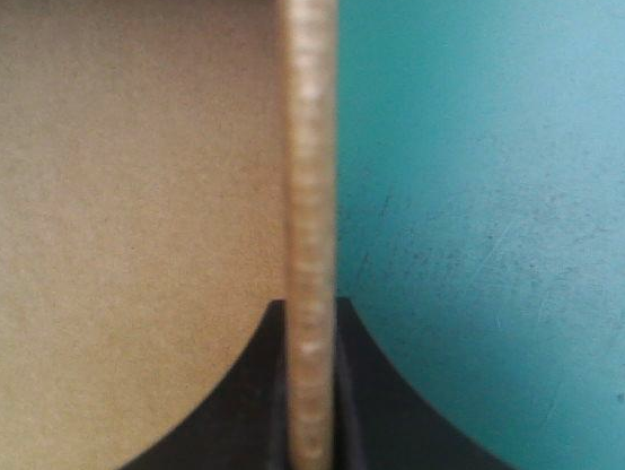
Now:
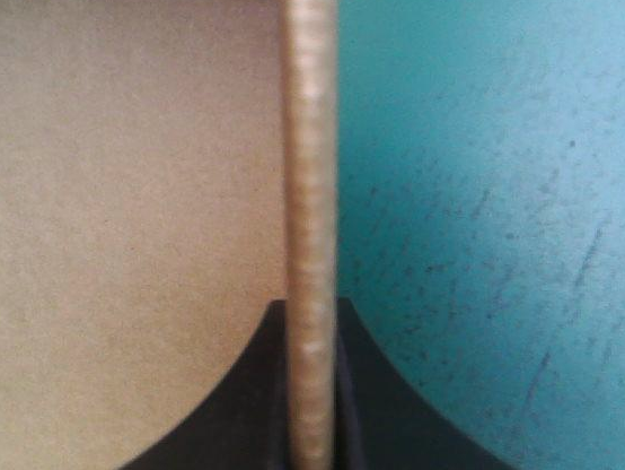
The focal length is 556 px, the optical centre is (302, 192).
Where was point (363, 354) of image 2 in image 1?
on the gripper
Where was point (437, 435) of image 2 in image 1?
on the gripper
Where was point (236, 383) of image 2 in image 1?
on the gripper
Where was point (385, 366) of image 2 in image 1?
on the gripper
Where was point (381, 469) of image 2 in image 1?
on the gripper
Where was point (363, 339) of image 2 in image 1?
on the gripper
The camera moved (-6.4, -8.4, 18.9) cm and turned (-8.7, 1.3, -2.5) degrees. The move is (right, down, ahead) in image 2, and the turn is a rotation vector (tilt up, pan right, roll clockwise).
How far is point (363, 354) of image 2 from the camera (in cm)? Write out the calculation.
Match in image 1: it moves with the camera, so can't triangulate
Depth ~ 9.4 cm
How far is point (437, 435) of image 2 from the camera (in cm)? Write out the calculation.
Match in image 1: it moves with the camera, so can't triangulate
Depth ~ 7.1 cm
